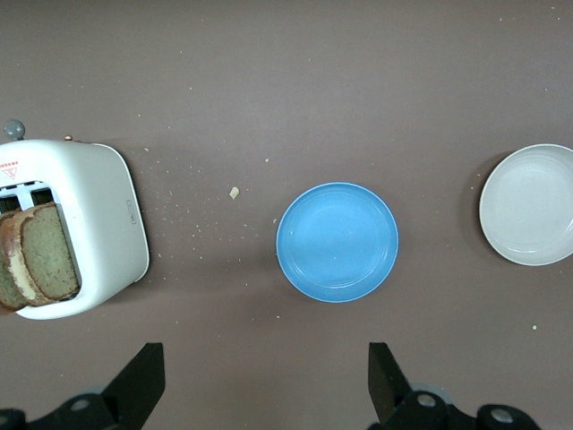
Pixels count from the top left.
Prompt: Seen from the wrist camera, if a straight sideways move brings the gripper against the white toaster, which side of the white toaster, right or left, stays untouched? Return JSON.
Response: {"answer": "left"}

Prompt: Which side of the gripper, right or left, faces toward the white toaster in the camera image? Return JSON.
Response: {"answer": "left"}

